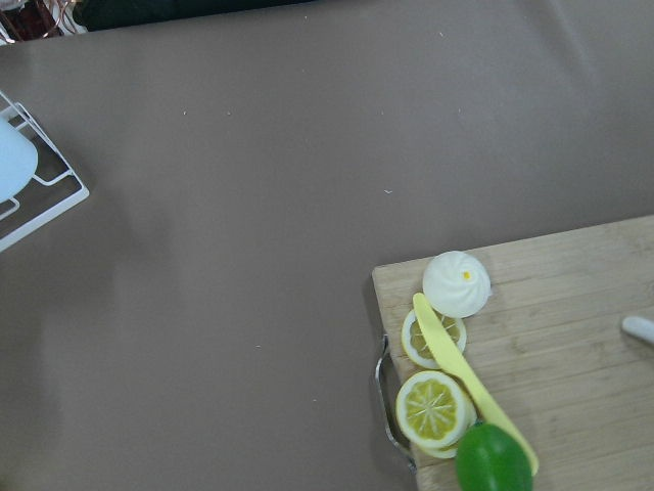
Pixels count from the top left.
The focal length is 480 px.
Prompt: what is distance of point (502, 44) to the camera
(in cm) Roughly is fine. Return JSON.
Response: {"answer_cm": 56}

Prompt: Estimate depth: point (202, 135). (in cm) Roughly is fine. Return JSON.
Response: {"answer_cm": 48}

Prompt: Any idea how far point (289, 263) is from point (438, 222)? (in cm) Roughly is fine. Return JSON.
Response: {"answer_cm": 16}

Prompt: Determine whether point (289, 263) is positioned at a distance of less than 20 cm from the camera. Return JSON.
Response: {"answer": false}

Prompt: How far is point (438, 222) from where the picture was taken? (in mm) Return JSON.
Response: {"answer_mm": 477}

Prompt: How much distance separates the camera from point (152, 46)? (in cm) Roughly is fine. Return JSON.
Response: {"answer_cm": 51}

